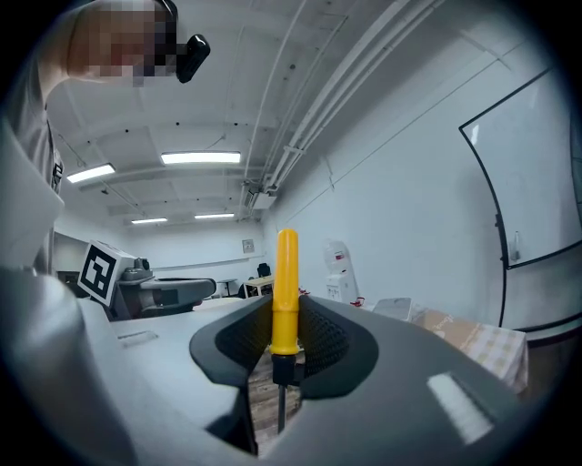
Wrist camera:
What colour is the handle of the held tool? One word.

Yellow

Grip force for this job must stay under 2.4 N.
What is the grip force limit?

2.4 N

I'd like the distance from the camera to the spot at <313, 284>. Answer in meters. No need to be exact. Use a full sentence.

Along the camera's viewing axis, the spot at <313, 284> is 2.5 metres out.

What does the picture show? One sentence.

A gripper holds a screwdriver upright in a white-walled room, with a person at the upper left and a whiteboard on the right.

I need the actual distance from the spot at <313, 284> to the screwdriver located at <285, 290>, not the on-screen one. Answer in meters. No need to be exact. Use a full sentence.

In the real scene, the spot at <313, 284> and the screwdriver located at <285, 290> are separated by 2.7 metres, point to point.

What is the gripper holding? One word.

Screwdriver

